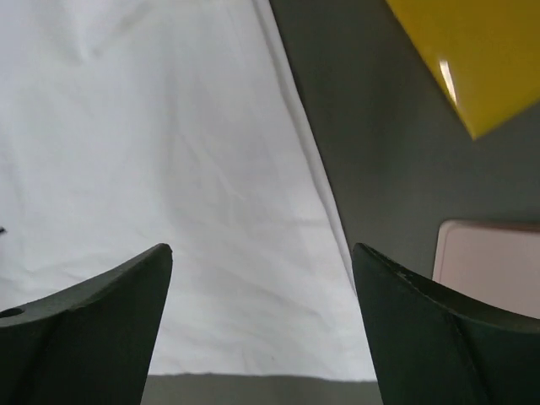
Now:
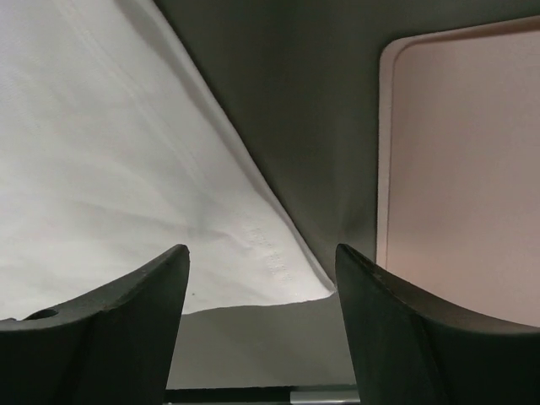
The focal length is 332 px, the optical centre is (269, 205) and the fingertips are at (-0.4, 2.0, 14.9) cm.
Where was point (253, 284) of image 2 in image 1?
[324, 358]
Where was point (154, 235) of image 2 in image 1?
[267, 304]
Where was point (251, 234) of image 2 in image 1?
[336, 317]
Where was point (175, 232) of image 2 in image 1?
[283, 305]
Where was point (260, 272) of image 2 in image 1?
[333, 349]
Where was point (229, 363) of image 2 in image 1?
out of view
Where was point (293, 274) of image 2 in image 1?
[358, 354]
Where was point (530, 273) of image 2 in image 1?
out of view
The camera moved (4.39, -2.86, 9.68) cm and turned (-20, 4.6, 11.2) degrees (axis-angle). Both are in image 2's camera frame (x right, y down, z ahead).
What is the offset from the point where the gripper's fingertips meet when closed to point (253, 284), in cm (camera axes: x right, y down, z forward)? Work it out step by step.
Match in image 1: (324, 358)
Lens distortion: small
Without the rotation = (324, 358) rotated by (20, -4.6, -11.2) degrees = (309, 223)
Parallax in y = 223 - 284 = -61 px
Pixels from centre = 223 - 205 = 18 px
Depth = (focal length * move down - pixels from centre * move ahead) / parallax = (332 * (-2.86) - 18 * 9.68) / (-61) = (-949.52 - 174.24) / (-61) = -1123.76 / (-61) = 18.4 cm
Right of the camera = (x - centre x) * depth / focal length = (253 - 269) * 18.4 / 332 = -0.9 cm
Down from the camera = (y - centre y) * depth / focal length = (284 - 205) * 18.4 / 332 = 4.4 cm
From the fingertips = (right, down, depth) - fingertips = (-0.9, 4.4, 18.4) - (-0.4, 2.0, 14.9) = (-0.5, 2.4, 3.5) cm
Between the fingers? no
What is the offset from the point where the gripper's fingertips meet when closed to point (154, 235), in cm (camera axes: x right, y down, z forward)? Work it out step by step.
Match in image 1: (267, 304)
Lens distortion: small
Without the rotation = (267, 304) rotated by (20, -4.6, -11.2) degrees = (248, 187)
Parallax in x = 248 - 154 = 94 px
Pixels from centre = 248 - 269 = -21 px
Depth = (focal length * move right - pixels from centre * move ahead) / parallax = (332 * 4.39 - (-21) * 9.68) / 94 = (1457.48 - (-203.28)) / 94 = 1660.76 / 94 = 17.7 cm
Right of the camera = (x - centre x) * depth / focal length = (154 - 269) * 17.7 / 332 = -6.1 cm
Down from the camera = (y - centre y) * depth / focal length = (235 - 205) * 17.7 / 332 = 1.6 cm
From the fingertips = (right, down, depth) - fingertips = (-6.1, 1.6, 17.7) - (-0.4, 2.0, 14.9) = (-5.7, -0.4, 2.8) cm
Between the fingers? no
